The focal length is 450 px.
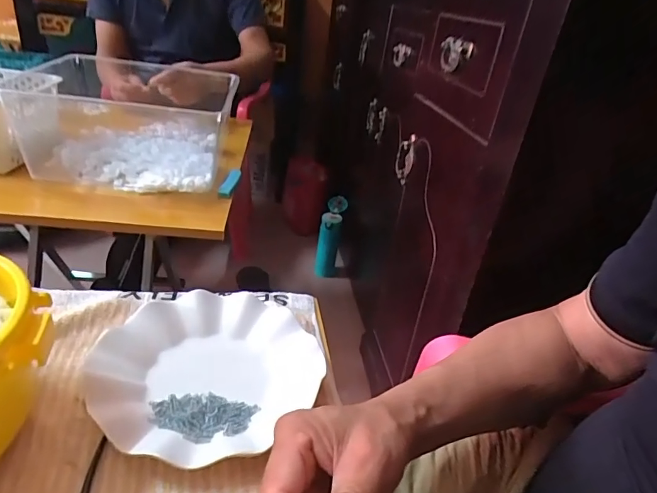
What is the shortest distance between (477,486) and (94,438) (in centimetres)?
31.4

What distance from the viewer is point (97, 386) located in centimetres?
34.1

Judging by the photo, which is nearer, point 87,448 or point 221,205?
point 87,448

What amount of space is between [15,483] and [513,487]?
0.38m

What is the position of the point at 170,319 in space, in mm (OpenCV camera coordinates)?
(-149, 69, 422)

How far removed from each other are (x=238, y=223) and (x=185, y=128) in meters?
0.56

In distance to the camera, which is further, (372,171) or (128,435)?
(372,171)

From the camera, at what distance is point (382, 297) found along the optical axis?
915mm

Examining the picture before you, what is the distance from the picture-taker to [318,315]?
19.23 inches

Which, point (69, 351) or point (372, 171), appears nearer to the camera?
point (69, 351)

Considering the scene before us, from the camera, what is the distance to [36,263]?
1.02 meters

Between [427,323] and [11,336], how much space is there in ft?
1.79

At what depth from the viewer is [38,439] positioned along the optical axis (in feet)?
1.05

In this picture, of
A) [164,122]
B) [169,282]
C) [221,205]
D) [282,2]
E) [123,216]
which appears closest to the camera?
[123,216]

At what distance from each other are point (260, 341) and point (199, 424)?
0.11 meters

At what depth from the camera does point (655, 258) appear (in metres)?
0.29

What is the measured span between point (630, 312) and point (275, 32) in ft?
4.99

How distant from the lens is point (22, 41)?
5.280ft

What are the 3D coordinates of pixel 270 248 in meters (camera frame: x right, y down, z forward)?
(-0.201, 0.005, 1.562)

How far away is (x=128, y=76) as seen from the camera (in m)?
0.99

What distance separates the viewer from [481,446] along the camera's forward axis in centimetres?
40.9

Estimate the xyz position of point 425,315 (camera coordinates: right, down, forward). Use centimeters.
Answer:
(15.1, 10.8, 69.3)

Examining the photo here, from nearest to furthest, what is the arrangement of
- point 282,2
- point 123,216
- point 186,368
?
point 186,368
point 123,216
point 282,2
